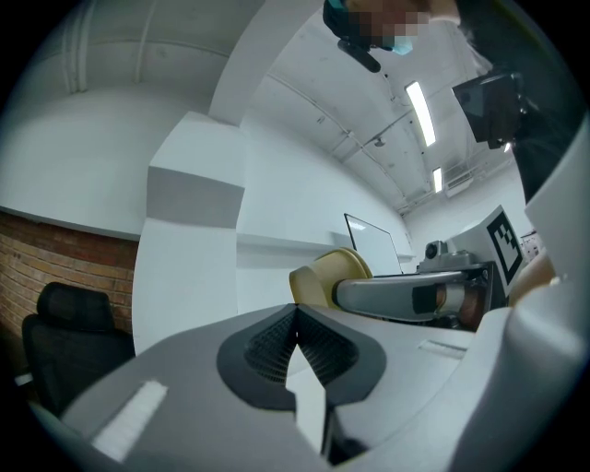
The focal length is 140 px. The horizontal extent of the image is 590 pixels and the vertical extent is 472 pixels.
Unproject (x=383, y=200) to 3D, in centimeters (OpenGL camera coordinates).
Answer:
(232.9, 90.9, -318.0)

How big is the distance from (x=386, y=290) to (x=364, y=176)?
10.322 feet

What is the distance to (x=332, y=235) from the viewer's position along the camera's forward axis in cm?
114.8

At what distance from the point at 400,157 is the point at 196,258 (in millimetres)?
3484

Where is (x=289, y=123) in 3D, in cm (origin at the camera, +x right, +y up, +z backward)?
(-6.7, 154.4, -160.0)

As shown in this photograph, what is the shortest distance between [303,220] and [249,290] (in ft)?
1.949

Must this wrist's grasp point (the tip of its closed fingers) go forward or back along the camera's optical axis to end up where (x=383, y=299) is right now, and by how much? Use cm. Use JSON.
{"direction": "back", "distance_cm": 2.5}

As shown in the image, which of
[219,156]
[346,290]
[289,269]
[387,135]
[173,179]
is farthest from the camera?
[387,135]

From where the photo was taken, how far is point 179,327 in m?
0.357

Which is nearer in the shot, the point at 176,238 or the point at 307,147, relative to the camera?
the point at 176,238

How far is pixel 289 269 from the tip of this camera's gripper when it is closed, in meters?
0.832

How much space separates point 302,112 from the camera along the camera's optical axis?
4.863 ft

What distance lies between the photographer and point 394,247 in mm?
1638

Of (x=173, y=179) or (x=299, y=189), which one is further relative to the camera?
(x=299, y=189)

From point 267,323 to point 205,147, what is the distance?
2.457ft

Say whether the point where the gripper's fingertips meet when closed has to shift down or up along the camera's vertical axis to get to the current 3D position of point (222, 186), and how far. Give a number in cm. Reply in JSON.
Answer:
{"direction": "up", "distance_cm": 25.4}

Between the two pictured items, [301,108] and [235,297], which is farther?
[301,108]

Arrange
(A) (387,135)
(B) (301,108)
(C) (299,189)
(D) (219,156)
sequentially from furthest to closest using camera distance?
1. (A) (387,135)
2. (B) (301,108)
3. (C) (299,189)
4. (D) (219,156)

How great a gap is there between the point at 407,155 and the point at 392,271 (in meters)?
2.523

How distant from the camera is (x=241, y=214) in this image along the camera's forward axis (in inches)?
28.41

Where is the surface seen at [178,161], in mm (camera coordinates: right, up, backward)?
(-454, 291, -416)

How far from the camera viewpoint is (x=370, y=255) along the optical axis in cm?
109.2

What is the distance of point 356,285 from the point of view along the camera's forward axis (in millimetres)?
98

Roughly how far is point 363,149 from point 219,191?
7.936 feet

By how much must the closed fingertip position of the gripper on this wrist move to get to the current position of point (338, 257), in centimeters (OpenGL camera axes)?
(3.9, 3.0, -3.1)

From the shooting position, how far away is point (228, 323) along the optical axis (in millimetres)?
72

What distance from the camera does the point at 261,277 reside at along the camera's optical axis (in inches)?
30.96
